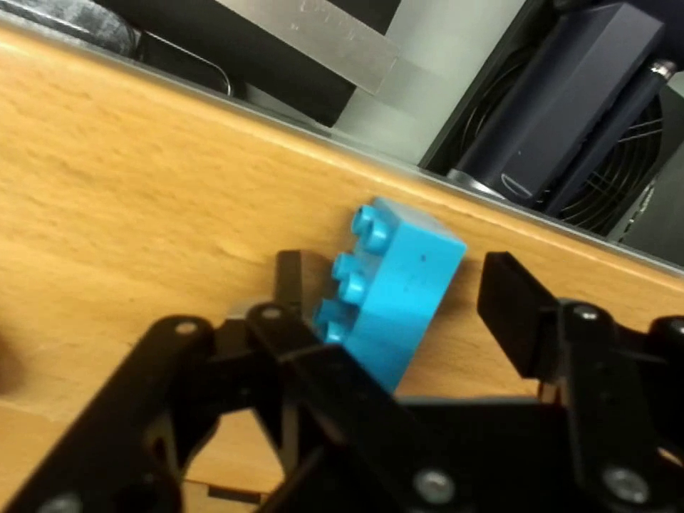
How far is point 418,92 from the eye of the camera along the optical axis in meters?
0.320

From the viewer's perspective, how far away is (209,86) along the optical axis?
0.909ft

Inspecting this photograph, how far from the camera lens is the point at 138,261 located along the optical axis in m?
0.176

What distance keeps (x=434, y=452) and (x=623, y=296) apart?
156 millimetres

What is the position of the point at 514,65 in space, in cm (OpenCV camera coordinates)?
(9.4, -10.5, 29.7)

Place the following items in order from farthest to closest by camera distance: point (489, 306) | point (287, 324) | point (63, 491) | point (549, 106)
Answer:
point (549, 106), point (489, 306), point (287, 324), point (63, 491)

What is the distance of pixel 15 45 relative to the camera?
0.147 m

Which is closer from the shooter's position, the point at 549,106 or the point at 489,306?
the point at 489,306

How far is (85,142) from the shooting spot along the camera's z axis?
15.9 centimetres

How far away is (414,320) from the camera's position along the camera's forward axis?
0.162m

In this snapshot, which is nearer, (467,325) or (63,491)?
(63,491)

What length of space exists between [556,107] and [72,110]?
0.224 m

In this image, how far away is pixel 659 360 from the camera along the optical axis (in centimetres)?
12.0

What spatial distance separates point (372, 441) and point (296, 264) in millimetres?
83

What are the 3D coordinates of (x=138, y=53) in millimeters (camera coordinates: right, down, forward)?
(-106, -106, 265)

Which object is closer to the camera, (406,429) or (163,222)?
(406,429)

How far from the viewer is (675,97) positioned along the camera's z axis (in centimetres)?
31.3

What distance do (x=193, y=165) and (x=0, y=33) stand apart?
0.214 ft

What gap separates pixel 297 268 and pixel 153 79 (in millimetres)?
81

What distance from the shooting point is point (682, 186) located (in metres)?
0.309

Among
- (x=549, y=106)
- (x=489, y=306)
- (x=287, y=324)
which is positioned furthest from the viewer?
(x=549, y=106)

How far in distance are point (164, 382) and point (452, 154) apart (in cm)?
25.2

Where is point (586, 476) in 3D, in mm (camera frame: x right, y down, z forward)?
(32, 29, 73)
